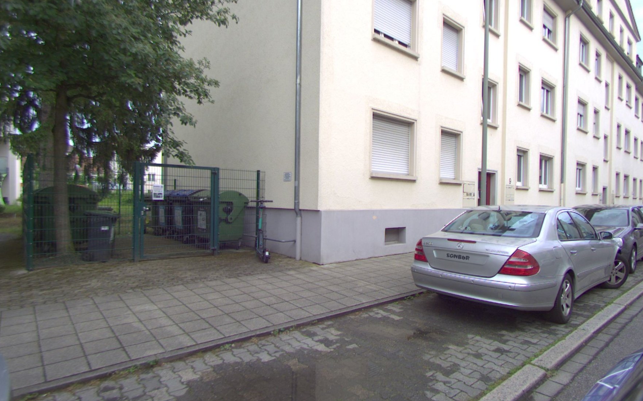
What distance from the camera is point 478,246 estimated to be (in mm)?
4455

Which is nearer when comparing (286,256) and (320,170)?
(320,170)

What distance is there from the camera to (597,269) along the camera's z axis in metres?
5.36

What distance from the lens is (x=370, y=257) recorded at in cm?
821

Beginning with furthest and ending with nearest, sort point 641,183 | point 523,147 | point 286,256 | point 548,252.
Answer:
point 641,183 > point 523,147 > point 286,256 > point 548,252

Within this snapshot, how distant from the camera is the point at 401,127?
9.39 m

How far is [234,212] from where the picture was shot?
8.67 metres

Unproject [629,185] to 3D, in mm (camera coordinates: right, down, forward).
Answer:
(21970, -1057, 26255)

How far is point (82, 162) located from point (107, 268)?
1579 cm

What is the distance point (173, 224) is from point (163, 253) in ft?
7.87

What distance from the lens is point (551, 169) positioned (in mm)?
16563

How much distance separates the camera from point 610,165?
22.5 meters

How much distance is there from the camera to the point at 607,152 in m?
22.6

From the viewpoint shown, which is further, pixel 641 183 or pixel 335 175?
pixel 641 183

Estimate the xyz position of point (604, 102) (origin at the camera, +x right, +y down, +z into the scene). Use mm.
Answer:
(16064, -5355, 20893)

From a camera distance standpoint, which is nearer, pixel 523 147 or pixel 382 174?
pixel 382 174

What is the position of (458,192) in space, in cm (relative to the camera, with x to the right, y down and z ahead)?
(414, -22, 1100)

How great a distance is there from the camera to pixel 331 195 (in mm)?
7623

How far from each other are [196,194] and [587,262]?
8015 mm

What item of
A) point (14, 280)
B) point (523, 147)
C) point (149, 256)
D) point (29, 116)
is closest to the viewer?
point (14, 280)

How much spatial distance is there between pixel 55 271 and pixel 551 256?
7270 mm

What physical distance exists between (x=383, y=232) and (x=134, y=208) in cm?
537

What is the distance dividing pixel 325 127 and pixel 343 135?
1.80 feet
